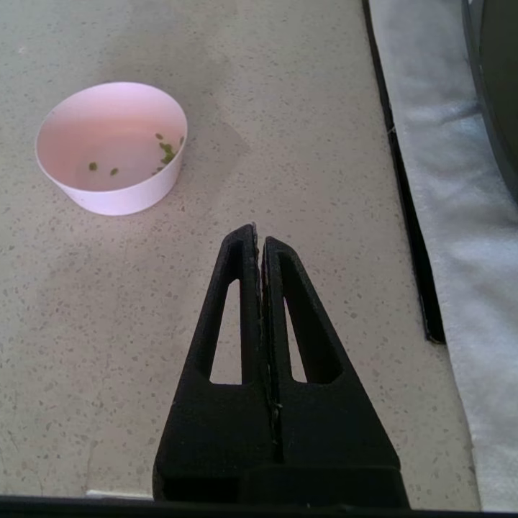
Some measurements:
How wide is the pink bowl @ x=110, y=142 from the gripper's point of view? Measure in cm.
That'd be about 11 centimeters.
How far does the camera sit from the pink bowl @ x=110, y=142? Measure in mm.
Roughly 405 millimeters from the viewpoint.
